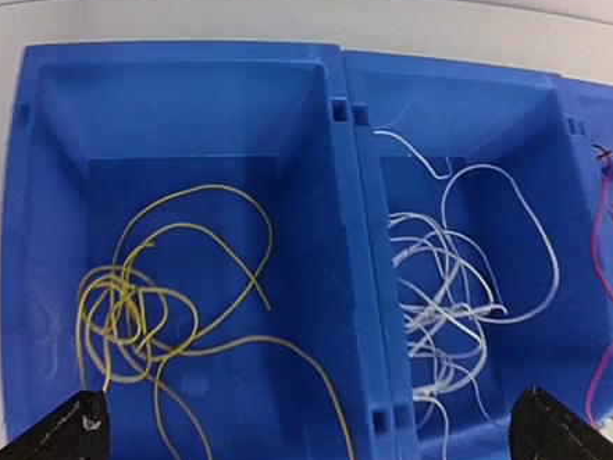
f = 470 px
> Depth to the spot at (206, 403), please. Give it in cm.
26.8 cm
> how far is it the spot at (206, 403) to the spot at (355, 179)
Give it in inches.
6.4 in
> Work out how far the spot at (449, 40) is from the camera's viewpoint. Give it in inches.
15.4 in
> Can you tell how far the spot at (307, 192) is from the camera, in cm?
24.2 cm
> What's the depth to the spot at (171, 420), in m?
0.261 m
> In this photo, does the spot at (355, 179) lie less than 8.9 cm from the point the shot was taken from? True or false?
False
